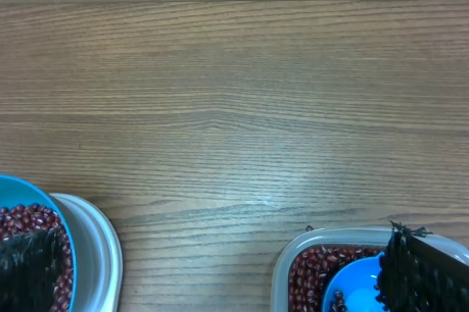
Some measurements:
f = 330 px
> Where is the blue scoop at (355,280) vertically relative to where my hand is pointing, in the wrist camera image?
Down by 14.8 centimetres.
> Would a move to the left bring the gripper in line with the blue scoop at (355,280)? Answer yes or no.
No.
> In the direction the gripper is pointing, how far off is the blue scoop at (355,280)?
11.6 centimetres.
